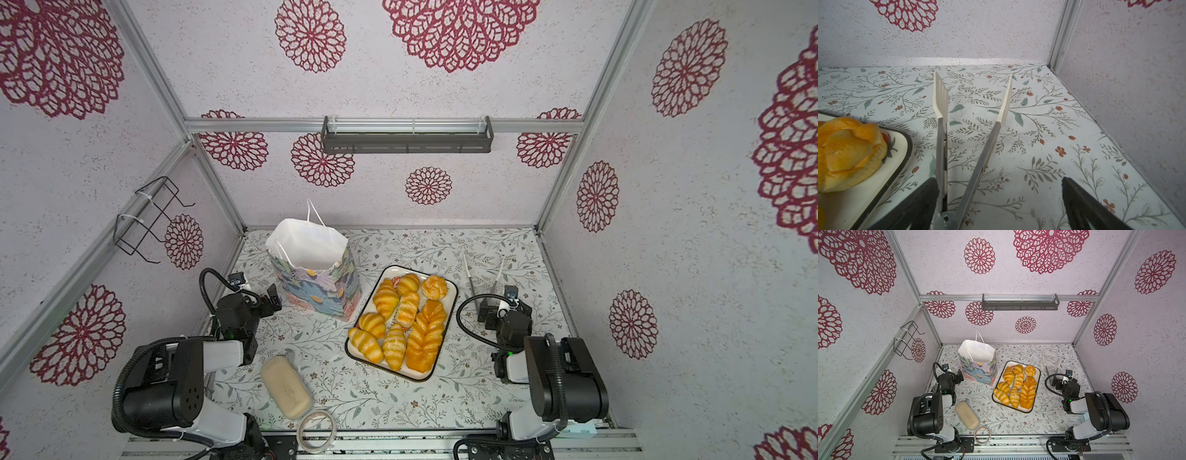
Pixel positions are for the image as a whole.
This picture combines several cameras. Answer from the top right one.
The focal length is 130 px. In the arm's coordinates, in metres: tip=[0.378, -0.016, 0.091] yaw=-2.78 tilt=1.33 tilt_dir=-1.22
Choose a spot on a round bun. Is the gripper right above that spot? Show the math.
Round bun: at (847, 153)
Spot straight below the gripper: (997, 216)
Gap right in the image ≈ -0.167 m
Gap up in the image ≈ 0.043 m
Image right, in the arm's axes = (cos(yaw), sin(yaw)) = (cos(-2.78), sin(-2.78)) = (-0.935, -0.354)
Image up, in the arm's axes = (-sin(yaw), cos(yaw)) = (0.354, -0.935)
Move = gap right × image right + gap up × image up = -0.167 × (-0.935, -0.354) + 0.043 × (0.354, -0.935) = (0.171, 0.019) m
Goal = tip + move = (0.378, -0.016) + (0.171, 0.019) = (0.549, 0.003) m
Length of the move = √(0.171² + 0.019²) = 0.172 m
Lined up (within 0.02 m)? 0.172 ≥ 0.02, so no
